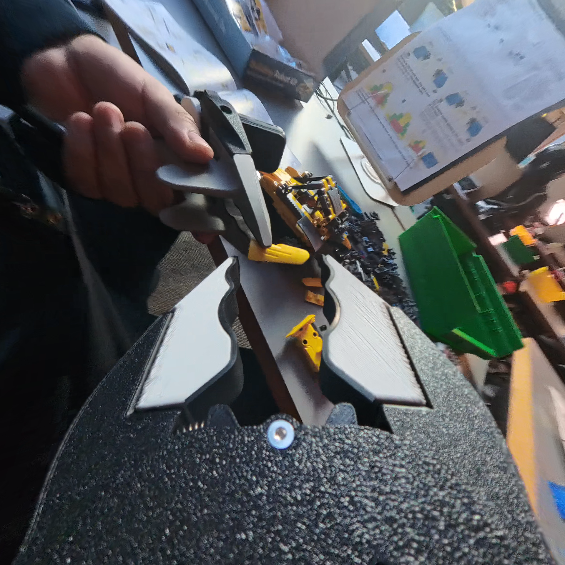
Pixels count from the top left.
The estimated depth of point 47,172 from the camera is 15 centimetres.
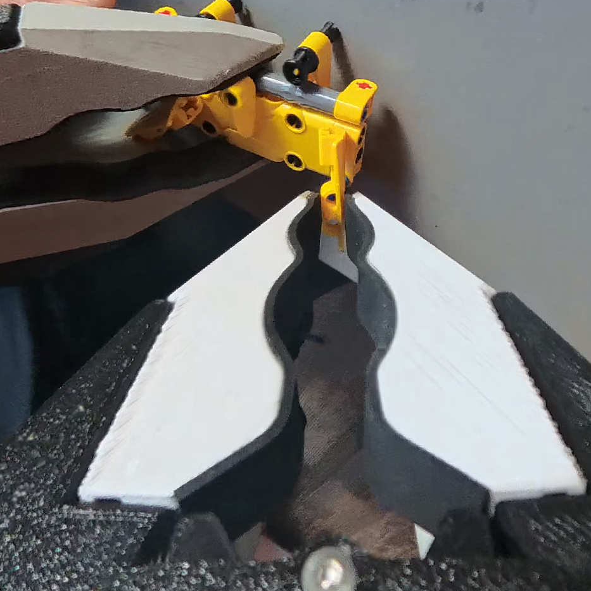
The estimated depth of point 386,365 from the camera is 8 centimetres.
